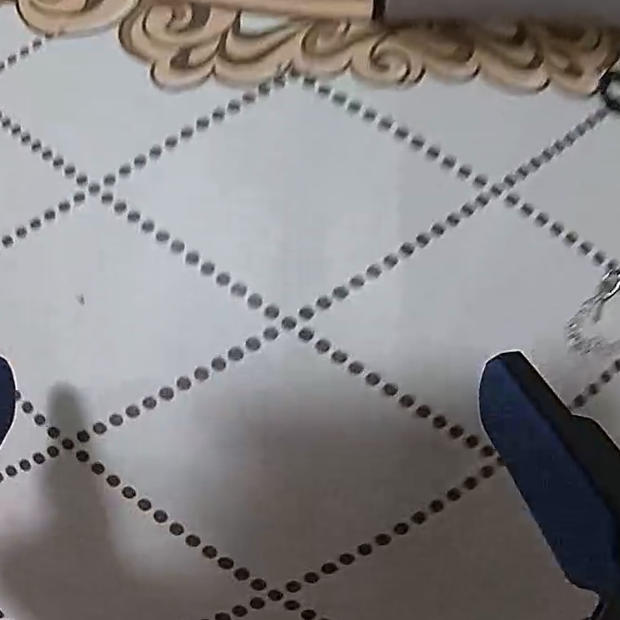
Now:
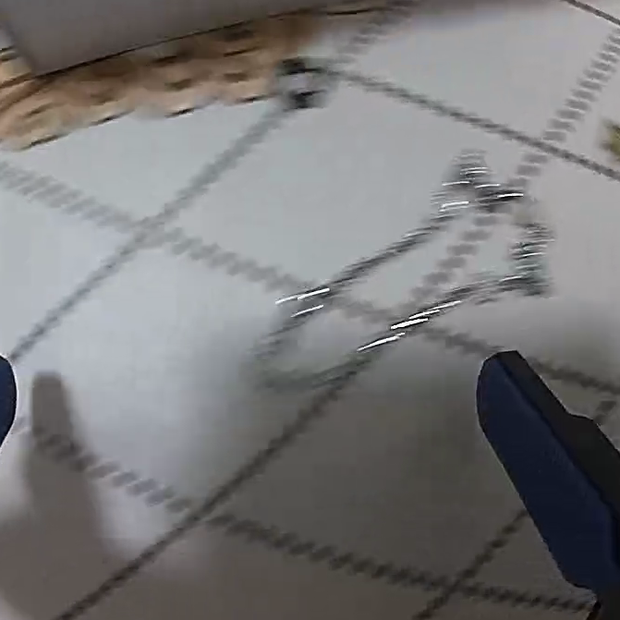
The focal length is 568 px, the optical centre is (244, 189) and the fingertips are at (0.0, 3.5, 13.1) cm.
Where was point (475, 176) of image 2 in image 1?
out of view
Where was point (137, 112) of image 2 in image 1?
[483, 80]
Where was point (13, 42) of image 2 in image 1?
out of view
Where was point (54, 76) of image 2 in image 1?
[402, 26]
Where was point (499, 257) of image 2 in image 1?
out of view
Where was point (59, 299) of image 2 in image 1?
[418, 233]
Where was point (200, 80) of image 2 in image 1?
[536, 66]
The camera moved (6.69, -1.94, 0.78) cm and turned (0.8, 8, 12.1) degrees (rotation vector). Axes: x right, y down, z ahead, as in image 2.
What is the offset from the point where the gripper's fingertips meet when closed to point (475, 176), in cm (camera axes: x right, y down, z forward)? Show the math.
In image 1: out of view, so can't triangulate
Depth by eye ≈ 13.6 cm
Right of the camera ≈ 5.9 cm
Down from the camera ≈ -0.4 cm
From the fingertips = (right, down, depth) − fingertips = (5.9, -0.4, 13.6) − (0.0, 3.5, 13.1) = (5.9, -3.9, 0.5) cm
Is that point where the fingertips would close? no
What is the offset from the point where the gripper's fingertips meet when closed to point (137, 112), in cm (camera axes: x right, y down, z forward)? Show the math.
In image 1: (483, 80)
Lens distortion: too large to triangulate
Depth by eye ≈ 14.7 cm
Right of the camera = (x − centre x) × depth ÷ focal length = (137 − 244) × 14.7 ÷ 568 = -2.8 cm
Down from the camera = (y − centre y) × depth ÷ focal length = (112 − 189) × 14.7 ÷ 568 = -2.0 cm
From the fingertips = (right, down, depth) − fingertips = (-2.8, -2.0, 14.7) − (0.0, 3.5, 13.1) = (-2.8, -5.5, 1.6) cm
Is that point where the fingertips would close? no
